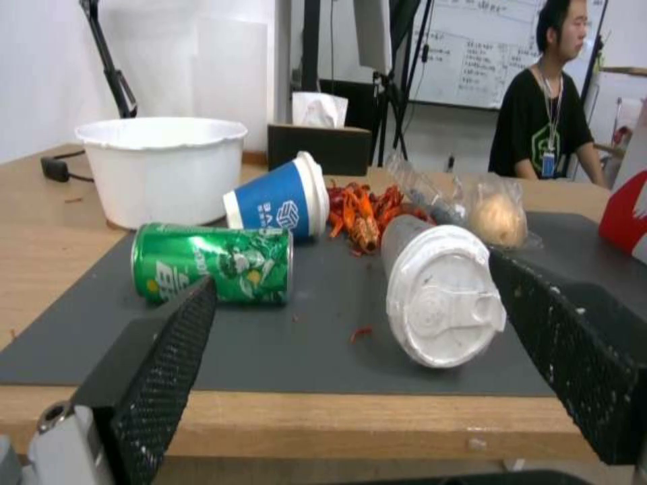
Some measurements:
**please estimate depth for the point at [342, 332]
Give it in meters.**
0.296

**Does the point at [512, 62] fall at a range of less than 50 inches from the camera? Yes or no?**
No.

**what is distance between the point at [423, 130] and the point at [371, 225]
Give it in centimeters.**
258.4

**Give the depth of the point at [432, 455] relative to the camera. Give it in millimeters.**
223

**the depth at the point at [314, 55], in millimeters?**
891

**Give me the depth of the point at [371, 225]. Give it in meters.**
0.427

